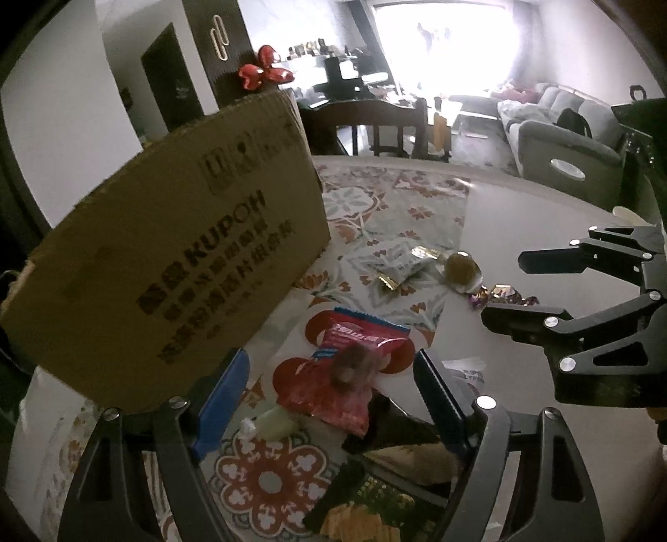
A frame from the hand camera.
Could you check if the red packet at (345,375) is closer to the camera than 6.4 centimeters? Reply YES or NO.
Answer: NO
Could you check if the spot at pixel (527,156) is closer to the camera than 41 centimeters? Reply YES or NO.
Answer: NO
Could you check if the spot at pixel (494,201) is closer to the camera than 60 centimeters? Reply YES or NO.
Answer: YES
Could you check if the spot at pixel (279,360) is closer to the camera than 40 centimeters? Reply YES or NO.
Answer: YES
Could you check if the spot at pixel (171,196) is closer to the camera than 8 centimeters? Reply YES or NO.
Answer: NO
